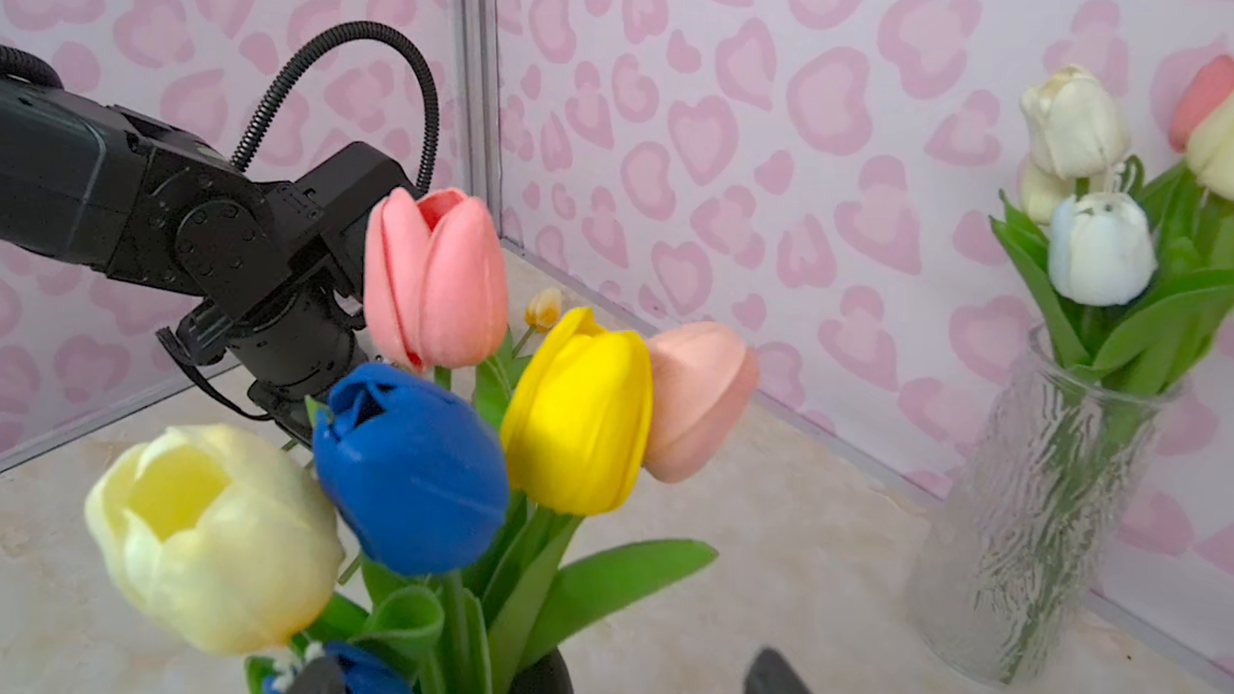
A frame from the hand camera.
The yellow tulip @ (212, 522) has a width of 1.6 inches.
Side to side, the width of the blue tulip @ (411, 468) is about 1.5 inches.
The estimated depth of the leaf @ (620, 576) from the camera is 7.7 inches.
